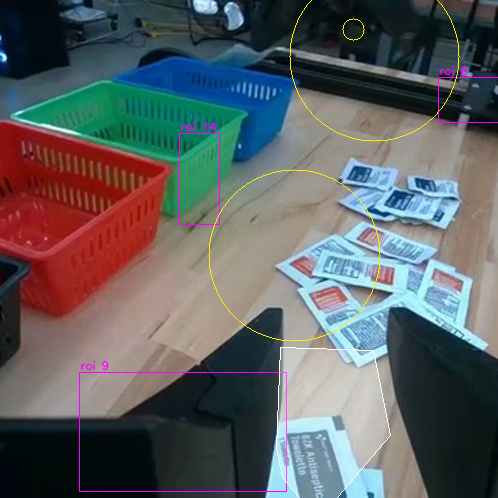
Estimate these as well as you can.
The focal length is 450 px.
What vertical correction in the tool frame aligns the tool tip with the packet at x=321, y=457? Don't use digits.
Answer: Four inches down.
